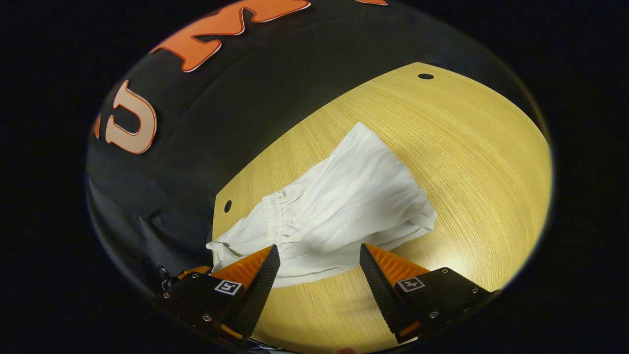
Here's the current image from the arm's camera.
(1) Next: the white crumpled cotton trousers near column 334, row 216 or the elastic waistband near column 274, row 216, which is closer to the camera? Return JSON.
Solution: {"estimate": "white crumpled cotton trousers"}
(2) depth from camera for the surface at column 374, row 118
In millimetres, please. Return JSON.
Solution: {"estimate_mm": 346}
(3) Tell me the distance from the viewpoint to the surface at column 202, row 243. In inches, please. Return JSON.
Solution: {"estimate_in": 24}
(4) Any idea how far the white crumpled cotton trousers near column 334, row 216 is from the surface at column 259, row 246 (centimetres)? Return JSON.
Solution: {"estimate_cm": 21}
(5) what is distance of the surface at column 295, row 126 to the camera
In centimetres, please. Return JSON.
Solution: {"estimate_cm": 54}
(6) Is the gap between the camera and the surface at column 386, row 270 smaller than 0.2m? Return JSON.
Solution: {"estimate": true}
